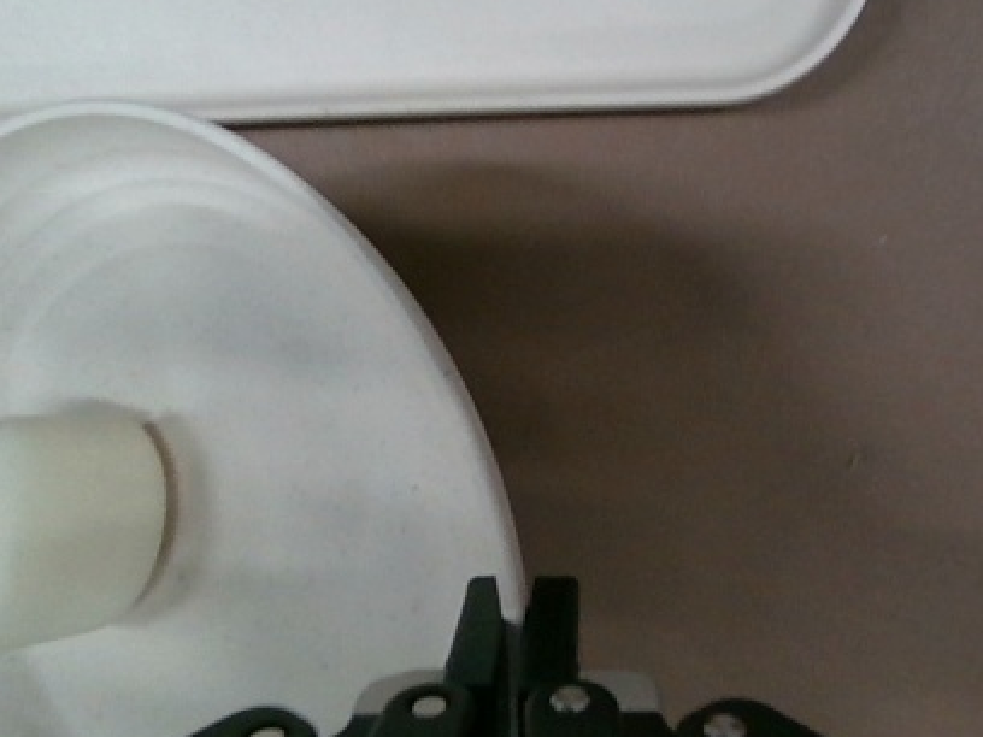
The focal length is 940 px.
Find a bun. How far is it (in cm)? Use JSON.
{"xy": [25, 528], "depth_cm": 18.1}
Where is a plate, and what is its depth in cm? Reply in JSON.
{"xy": [266, 360], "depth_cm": 19.5}
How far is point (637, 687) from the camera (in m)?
0.14
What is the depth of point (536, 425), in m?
0.24
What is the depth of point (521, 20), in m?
0.23
